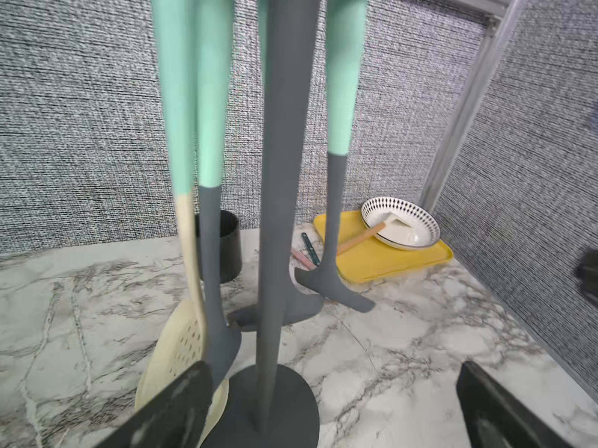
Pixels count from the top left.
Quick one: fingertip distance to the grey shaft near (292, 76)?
About 4.2 in
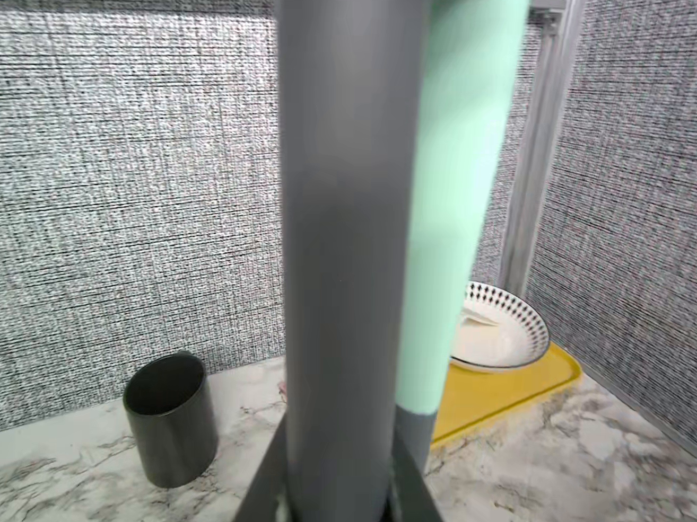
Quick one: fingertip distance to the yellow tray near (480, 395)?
About 16.6 in
